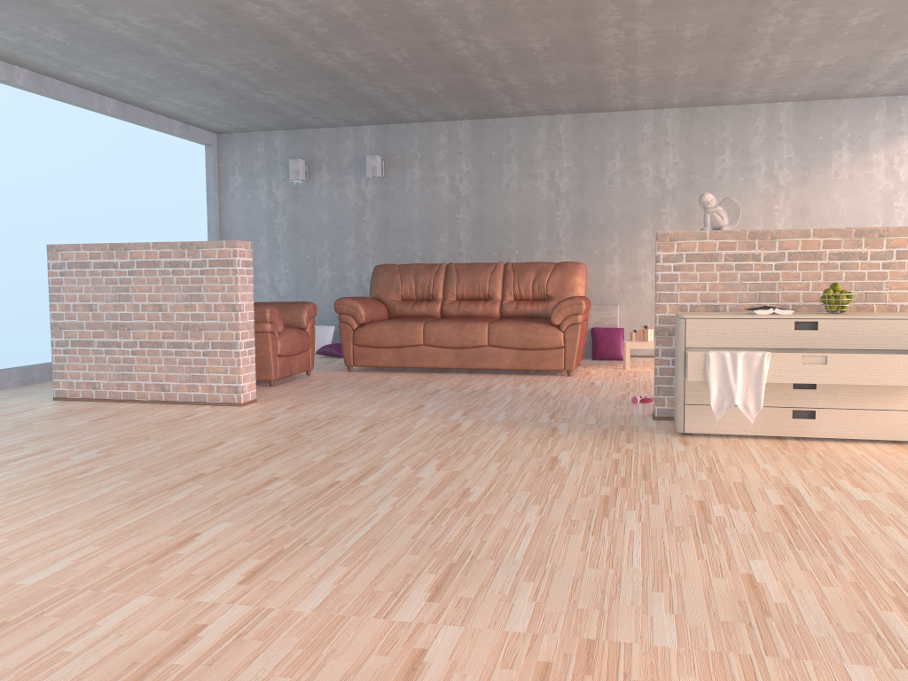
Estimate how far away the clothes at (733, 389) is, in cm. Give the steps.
Opposite edges: (750, 351), (750, 422)
True size ≈ 33.5 cm
Size in the image = 422 − 351 = 71 px
Focal length ≈ 790 px
Depth = focal length × true size / size in the image = 790 × 33.5 / 71 = 372.7 cm
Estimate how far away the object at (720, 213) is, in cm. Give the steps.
Opposite edges: (700, 206), (740, 206)
True size ≈ 22.2 cm
Size in the image = 740 − 700 = 40 px
Depth = focal length × true size / size in the image = 790 × 22.2 / 40 = 438.4 cm
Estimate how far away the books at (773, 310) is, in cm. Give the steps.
Opposite edges: (746, 310), (793, 310)
True size ≈ 24.2 cm
Size in the image = 793 − 746 = 47 px
Depth = focal length × true size / size in the image = 790 × 24.2 / 47 = 406.8 cm
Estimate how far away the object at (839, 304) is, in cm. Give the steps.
Opposite edges: (819, 299), (854, 299)
True size ≈ 17.5 cm
Size in the image = 854 − 819 = 35 px
Depth = focal length × true size / size in the image = 790 × 17.5 / 35 = 395.0 cm
